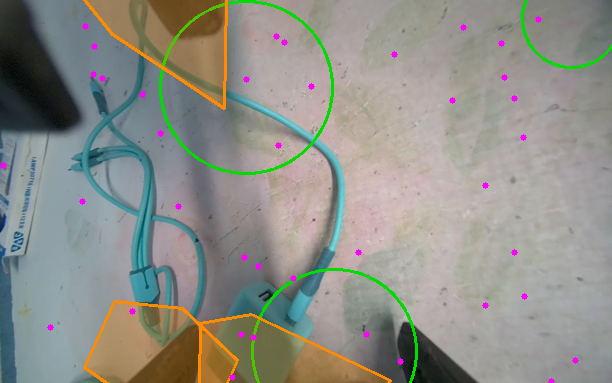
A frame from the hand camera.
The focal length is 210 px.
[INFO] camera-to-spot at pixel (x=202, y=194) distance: 153 mm
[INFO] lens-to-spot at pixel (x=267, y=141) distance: 134 mm
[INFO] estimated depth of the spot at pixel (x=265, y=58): 136 mm
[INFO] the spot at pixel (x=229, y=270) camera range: 142 mm
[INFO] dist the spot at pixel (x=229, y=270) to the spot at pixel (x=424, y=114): 138 mm
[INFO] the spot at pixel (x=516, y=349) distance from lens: 87 mm
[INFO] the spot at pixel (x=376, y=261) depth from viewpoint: 108 mm
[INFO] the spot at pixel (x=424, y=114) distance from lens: 102 mm
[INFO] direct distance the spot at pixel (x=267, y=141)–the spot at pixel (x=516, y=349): 150 mm
